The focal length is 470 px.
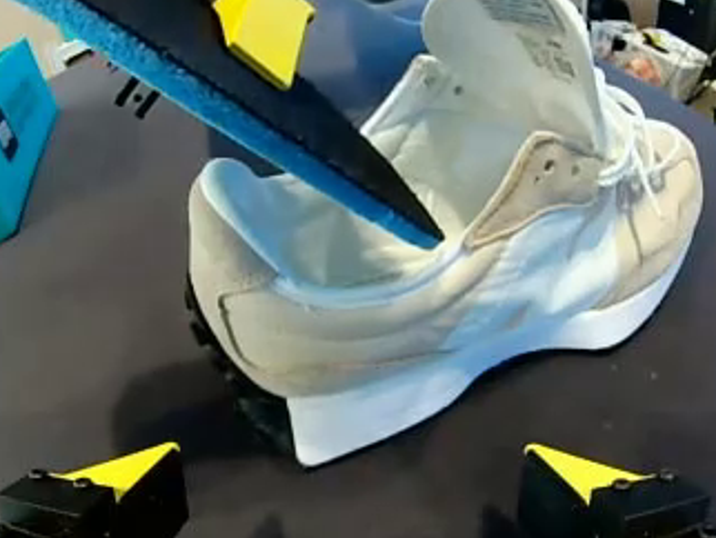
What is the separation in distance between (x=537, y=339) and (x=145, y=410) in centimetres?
19.8

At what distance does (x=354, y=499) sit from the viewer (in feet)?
0.59

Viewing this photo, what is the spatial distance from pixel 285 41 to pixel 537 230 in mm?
100

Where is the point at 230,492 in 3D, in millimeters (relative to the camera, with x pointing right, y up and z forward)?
(-57, -99, 187)

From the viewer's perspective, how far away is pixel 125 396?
23.0 centimetres

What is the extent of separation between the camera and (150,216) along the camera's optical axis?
0.34m

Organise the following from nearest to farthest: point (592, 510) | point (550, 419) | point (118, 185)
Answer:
1. point (592, 510)
2. point (550, 419)
3. point (118, 185)

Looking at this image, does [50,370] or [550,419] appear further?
[50,370]

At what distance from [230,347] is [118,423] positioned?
0.380ft

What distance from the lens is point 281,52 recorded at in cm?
11.5

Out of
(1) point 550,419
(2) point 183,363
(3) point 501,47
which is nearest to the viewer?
(3) point 501,47

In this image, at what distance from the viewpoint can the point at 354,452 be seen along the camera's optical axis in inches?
7.69

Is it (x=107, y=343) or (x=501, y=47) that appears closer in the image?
(x=501, y=47)

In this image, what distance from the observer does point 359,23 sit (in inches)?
24.01

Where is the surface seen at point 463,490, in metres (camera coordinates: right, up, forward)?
(0.044, -0.091, 0.176)

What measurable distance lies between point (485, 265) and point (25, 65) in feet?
2.22

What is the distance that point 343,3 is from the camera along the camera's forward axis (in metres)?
0.72

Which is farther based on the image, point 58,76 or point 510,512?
point 58,76

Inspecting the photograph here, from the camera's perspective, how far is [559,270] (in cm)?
17.6

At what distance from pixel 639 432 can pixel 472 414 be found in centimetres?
8.0

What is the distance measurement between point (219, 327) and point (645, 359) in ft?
0.65

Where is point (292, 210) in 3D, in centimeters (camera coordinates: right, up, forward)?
(-2.6, 2.3, 18.4)

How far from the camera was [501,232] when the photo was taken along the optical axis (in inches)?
5.70
